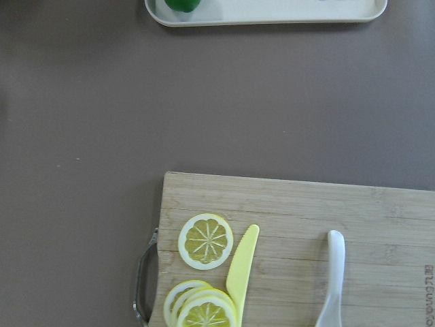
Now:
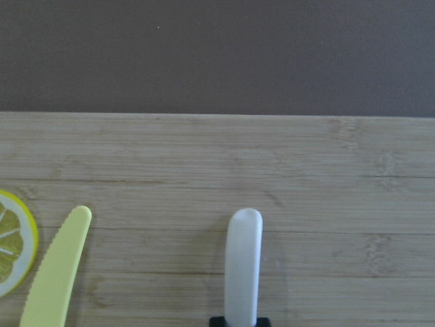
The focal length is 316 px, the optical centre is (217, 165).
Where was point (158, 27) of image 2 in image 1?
[284, 131]
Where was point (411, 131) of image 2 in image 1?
[408, 196]
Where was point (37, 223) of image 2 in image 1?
[232, 231]
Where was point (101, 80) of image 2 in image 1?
[255, 158]
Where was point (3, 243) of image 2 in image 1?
[217, 241]
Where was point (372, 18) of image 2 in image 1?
[392, 134]
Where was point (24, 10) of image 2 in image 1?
[213, 116]
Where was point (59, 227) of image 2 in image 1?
[242, 234]
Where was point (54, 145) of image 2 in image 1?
[239, 193]
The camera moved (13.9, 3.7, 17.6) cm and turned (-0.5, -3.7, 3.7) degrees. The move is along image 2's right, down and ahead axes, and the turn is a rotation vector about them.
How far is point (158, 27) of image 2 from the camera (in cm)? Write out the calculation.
In image 1: (284, 131)
Lens distortion: small
With the camera's turn undone = (284, 131) rotated by (0.5, 3.7, -3.7) degrees = (303, 123)
Shift in x = 303 - 158 = 145 px
Pixels from centre = 303 - 217 = 86 px
Depth = (focal length * move right - pixels from centre * move ahead) / shift = (316 * 13.9 - 86 * 17.6) / 145 = (4392.4 - 1513.6) / 145 = 2878.8 / 145 = 19.9 cm
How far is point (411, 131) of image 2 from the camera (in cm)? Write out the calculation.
In image 1: (408, 196)
Lens distortion: small
With the camera's turn undone = (408, 196) rotated by (0.5, 3.7, -3.7) degrees = (438, 181)
Shift in y = 181 - 131 = 50 px
Pixels from centre = 181 - 165 = 16 px
Depth = (focal length * move down - pixels from centre * move ahead) / shift = (316 * 3.7 - 16 * 17.6) / 50 = (1169.2 - 281.6) / 50 = 887.6 / 50 = 17.8 cm
